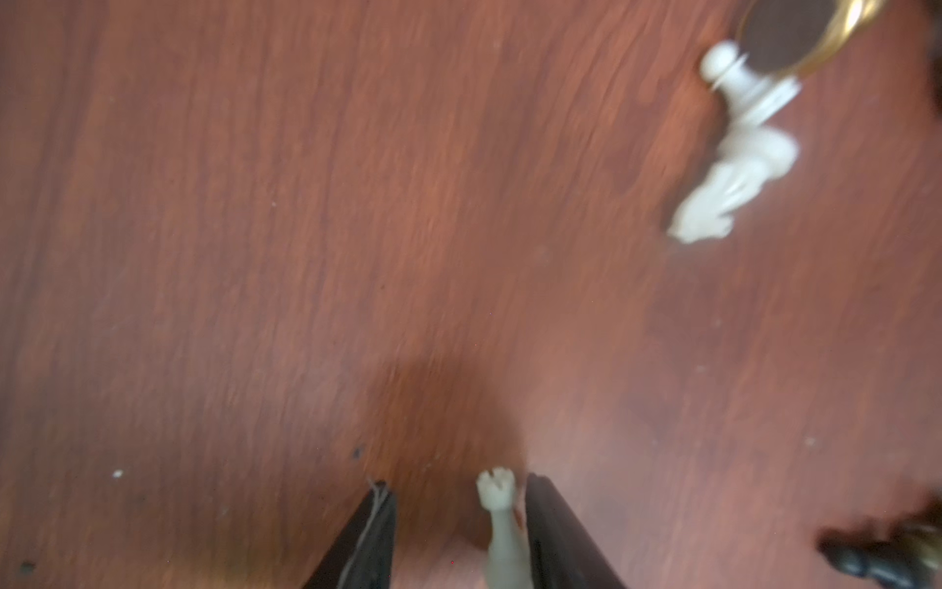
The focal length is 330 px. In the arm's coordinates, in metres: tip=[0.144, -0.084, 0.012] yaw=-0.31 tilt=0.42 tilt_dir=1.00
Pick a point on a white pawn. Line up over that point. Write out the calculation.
White pawn: pixel (757, 94)
Where the gripper would land: (465, 475)
Gap right in the image ≈ 0.079 m
Gap up in the image ≈ 0.102 m
Image right, in the arm's axes = (cos(yaw), sin(yaw)) = (cos(-0.31), sin(-0.31)) = (0.952, -0.305)
Image up, in the arm's axes = (-sin(yaw), cos(yaw)) = (0.305, 0.952)
Move = gap right * image right + gap up * image up = 0.079 * (0.952, -0.305) + 0.102 * (0.305, 0.952) = (0.106, 0.073) m
Goal = tip + move = (0.144, -0.084) + (0.106, 0.073) = (0.250, -0.011) m
Distance to move = sqrt(0.106^2 + 0.073^2) = 0.129 m
Lined up before moving (within 0.02 m)? 0.129 >= 0.02, so no
